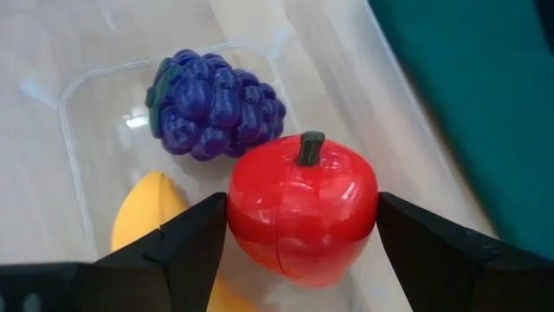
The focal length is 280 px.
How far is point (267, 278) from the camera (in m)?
0.141
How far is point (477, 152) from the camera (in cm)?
16.4
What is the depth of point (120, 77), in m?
0.154
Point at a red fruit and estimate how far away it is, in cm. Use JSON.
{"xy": [303, 207], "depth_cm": 8.9}
